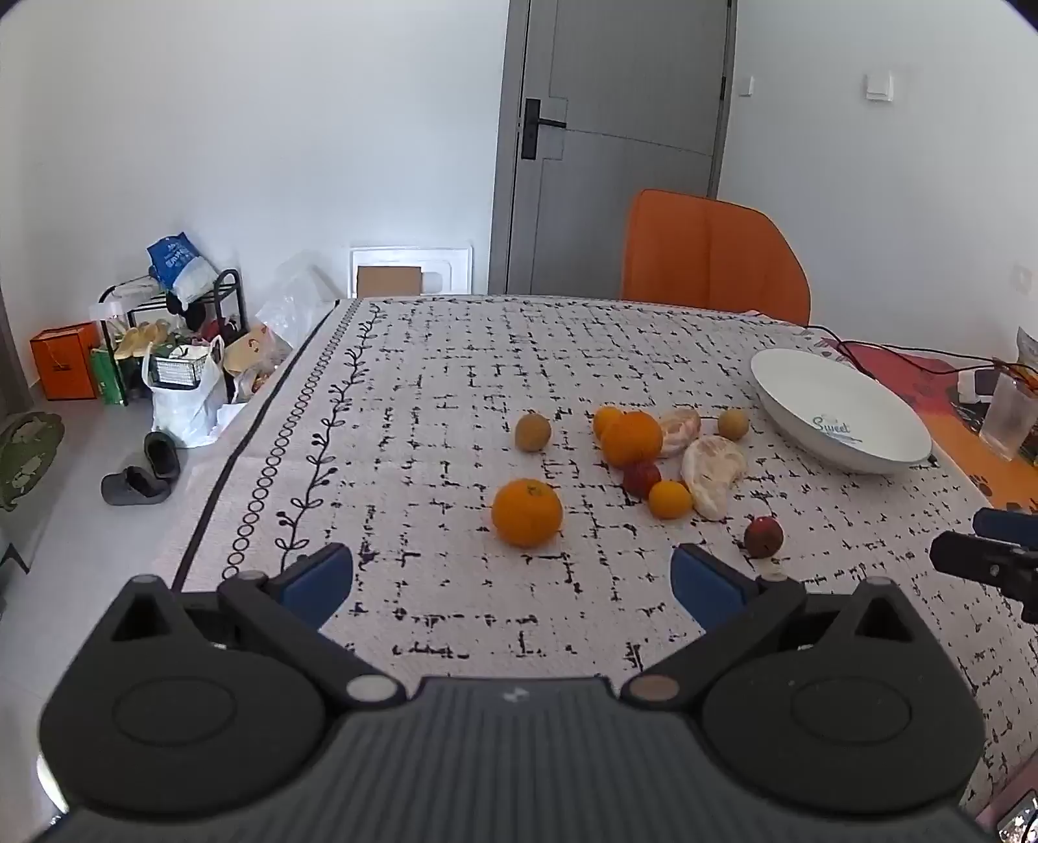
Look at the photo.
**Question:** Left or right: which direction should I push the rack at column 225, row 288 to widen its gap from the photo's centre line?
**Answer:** left

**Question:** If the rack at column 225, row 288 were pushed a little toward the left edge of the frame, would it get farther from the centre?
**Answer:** yes

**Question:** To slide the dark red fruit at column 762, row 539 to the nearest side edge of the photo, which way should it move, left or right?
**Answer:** right

